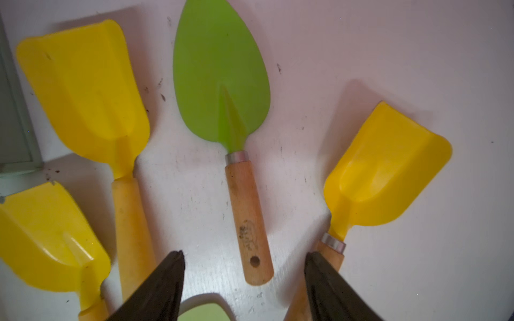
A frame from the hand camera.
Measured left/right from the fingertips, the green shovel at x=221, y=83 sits 1in to the left.
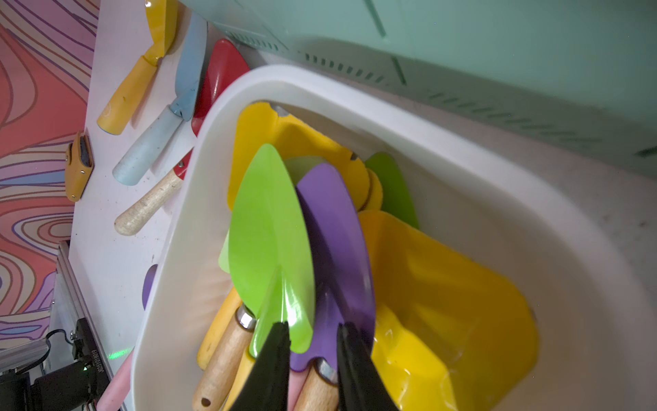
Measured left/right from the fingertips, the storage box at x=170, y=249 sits 3in to the left.
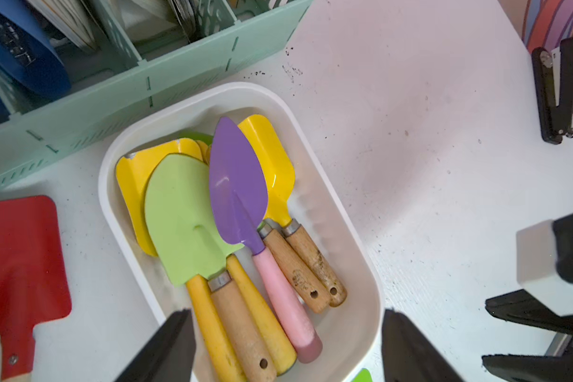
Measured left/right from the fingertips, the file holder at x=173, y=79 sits 4in to the left.
